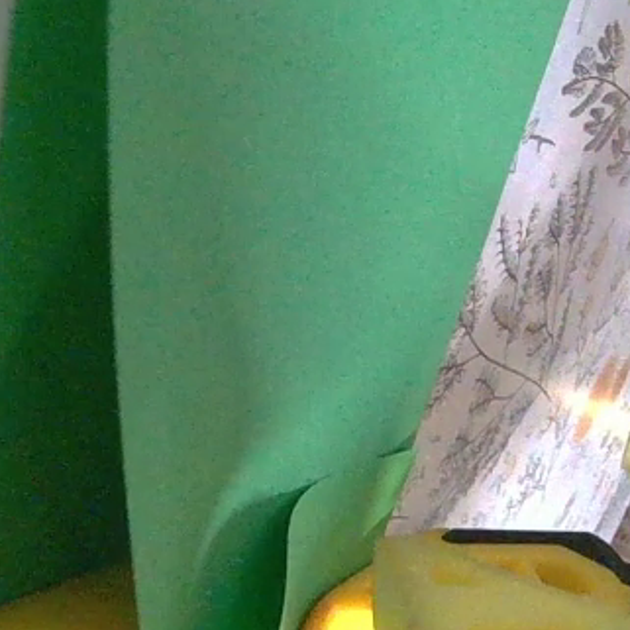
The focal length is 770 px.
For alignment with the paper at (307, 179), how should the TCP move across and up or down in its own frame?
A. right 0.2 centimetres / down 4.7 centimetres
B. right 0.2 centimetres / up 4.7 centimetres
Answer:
B
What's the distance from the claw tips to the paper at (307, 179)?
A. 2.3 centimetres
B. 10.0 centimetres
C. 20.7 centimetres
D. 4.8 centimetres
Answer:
D
